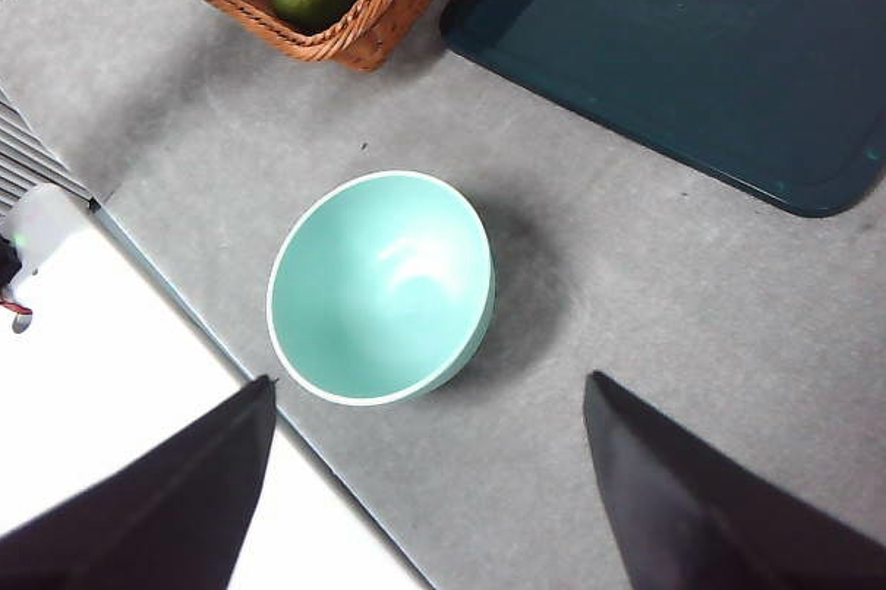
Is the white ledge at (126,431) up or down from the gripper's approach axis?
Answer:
Down
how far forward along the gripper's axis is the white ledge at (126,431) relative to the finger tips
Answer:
About 23.3 centimetres
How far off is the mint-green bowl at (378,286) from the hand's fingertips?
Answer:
About 25.5 centimetres
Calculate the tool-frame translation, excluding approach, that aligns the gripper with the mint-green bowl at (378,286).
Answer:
2.9 centimetres to the left, 9.1 centimetres down
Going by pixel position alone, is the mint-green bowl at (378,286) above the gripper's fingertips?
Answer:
Yes
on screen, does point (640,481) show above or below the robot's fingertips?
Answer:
Below
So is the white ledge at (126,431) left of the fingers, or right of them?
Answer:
Left
